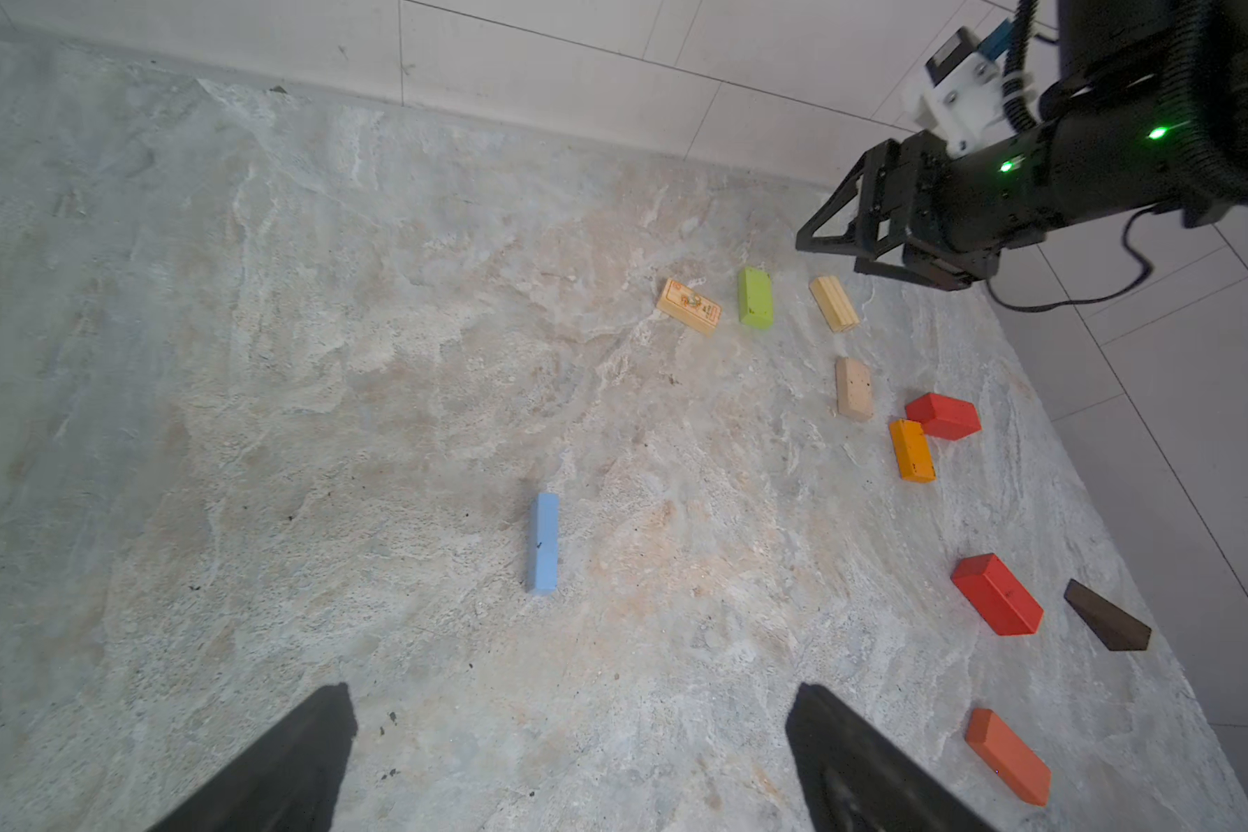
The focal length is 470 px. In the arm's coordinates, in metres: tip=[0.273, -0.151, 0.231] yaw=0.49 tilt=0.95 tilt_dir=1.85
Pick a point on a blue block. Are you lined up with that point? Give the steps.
Blue block: pixel (545, 504)
Going straight down, the gripper lands at: (463, 695)
Error right in the image ≈ 0.043 m
Error up in the image ≈ 0.108 m
Image right, in the arm's axes = (cos(yaw), sin(yaw)) = (cos(0.49), sin(0.49)) = (0.882, 0.471)
Image up, in the arm's axes = (-sin(yaw), cos(yaw)) = (-0.471, 0.882)
Move = error right × image right + error up × image up = 0.043 × (0.882, 0.471) + 0.108 × (-0.471, 0.882) = (-0.013, 0.116) m
Target = tip + move = (0.273, -0.151) + (-0.013, 0.116) = (0.260, -0.035) m
Distance to move = √((-0.013)² + 0.116²) = 0.117 m
Lined up (within 0.02 m)? 0.117 ≥ 0.02, so no
